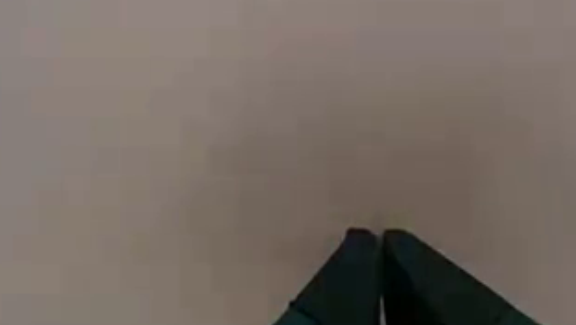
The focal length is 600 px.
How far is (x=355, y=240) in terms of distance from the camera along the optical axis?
0.327 feet

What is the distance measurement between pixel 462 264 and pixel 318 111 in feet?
0.132

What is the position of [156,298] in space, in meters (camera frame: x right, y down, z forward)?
(-0.026, 0.027, 0.123)

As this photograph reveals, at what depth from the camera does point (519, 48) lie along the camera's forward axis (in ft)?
0.351

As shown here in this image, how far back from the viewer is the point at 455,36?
0.109 metres

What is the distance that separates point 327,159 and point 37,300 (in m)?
0.067

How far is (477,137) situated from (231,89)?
4.8cm

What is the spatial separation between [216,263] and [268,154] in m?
0.024

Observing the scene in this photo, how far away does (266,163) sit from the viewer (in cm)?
11.7

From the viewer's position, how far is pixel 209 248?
0.120m

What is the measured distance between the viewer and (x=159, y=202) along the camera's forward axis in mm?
121

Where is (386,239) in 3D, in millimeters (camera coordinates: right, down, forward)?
(17, 13, 99)

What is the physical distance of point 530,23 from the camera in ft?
0.348

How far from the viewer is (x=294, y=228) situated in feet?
0.384

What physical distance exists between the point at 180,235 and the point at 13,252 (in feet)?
0.116

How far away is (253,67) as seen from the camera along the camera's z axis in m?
0.115

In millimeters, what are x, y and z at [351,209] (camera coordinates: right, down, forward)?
(12, 9, 115)

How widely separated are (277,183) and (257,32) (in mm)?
29
